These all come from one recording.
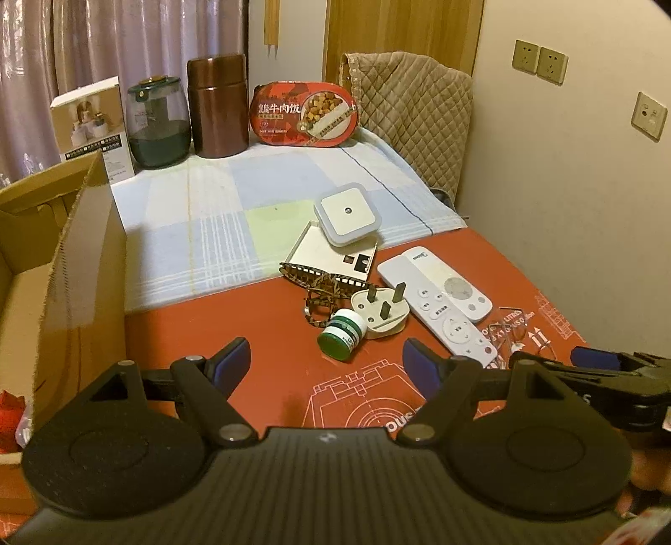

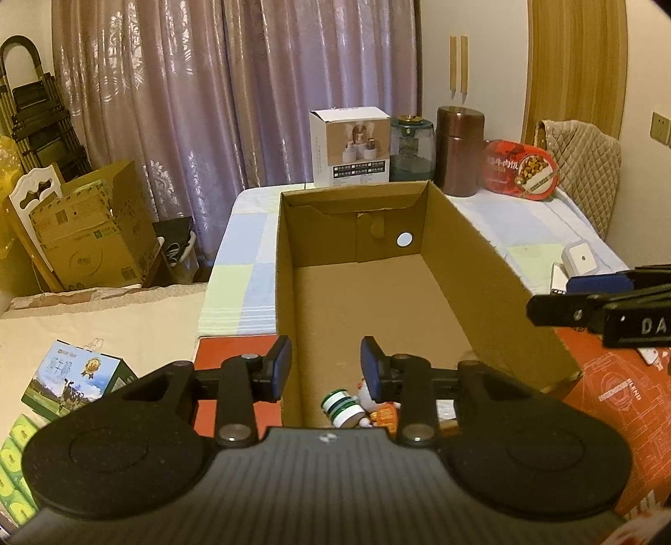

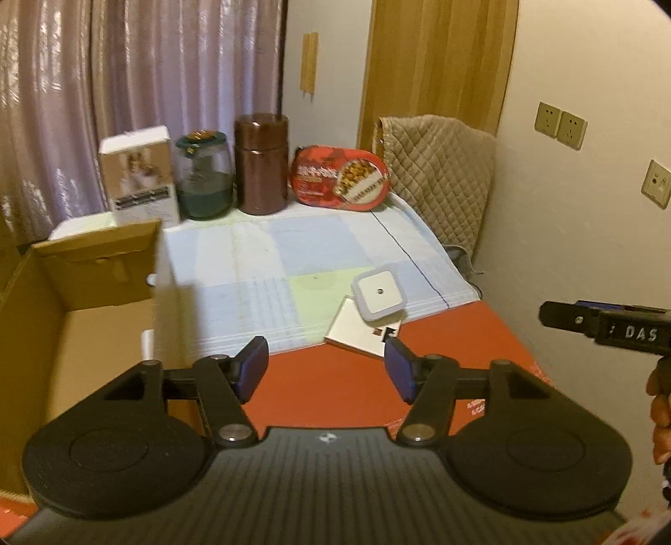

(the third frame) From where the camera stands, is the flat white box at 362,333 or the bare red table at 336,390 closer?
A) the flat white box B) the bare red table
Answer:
B
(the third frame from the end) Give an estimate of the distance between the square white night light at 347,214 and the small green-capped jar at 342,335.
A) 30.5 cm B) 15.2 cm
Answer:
B
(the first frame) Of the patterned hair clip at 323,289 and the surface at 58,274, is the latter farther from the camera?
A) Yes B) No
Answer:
B
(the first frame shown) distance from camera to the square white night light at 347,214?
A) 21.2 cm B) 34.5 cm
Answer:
B
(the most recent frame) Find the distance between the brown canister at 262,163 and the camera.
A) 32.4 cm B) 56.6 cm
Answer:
B
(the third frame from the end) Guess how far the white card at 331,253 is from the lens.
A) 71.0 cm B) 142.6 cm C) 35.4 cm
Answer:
C
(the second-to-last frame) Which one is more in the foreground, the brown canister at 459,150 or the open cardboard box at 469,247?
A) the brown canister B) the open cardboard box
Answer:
B
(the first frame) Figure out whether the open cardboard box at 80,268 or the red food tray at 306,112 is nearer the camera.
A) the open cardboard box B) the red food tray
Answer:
A
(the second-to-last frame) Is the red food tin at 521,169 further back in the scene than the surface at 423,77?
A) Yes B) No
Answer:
B
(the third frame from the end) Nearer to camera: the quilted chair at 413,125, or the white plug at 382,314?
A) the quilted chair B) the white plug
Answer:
B
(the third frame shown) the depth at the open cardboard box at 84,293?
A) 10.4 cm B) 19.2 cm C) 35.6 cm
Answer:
C
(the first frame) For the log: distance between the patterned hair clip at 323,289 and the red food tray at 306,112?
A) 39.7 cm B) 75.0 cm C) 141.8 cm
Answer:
A
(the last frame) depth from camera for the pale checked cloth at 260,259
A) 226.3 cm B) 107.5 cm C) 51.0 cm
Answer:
C
